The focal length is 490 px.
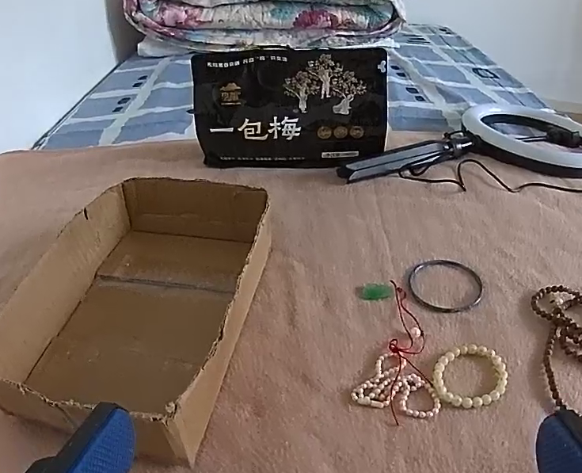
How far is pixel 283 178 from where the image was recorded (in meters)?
0.597

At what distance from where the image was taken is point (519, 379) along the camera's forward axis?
0.337 metres

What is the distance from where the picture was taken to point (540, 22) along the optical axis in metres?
1.585

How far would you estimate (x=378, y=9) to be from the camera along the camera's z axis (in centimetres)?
116.4

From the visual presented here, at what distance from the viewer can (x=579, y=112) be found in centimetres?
178.6

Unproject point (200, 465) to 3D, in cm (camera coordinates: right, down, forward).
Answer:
(-6.1, 14.8, 29.2)

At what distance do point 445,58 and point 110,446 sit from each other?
4.250ft

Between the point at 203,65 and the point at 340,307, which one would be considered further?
the point at 203,65

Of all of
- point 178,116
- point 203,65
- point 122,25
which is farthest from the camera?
point 122,25

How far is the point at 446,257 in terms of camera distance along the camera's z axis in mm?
465

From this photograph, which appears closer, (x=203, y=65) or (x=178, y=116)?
(x=203, y=65)

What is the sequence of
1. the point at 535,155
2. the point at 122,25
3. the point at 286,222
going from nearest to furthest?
the point at 286,222
the point at 535,155
the point at 122,25

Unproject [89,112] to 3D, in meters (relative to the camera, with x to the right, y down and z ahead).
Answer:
(-0.401, -0.247, 0.891)

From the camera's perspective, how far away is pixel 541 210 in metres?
0.539

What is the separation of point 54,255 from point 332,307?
0.247 m

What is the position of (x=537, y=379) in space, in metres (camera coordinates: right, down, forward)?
(0.191, 0.109, 0.334)

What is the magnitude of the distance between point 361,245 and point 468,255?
10.8 cm

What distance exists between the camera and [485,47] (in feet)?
5.448

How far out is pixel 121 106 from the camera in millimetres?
911

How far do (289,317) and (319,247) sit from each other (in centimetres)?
10.2

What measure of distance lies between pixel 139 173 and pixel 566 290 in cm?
51.9

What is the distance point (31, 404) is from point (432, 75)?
100.2 centimetres

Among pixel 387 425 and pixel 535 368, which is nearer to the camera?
pixel 387 425
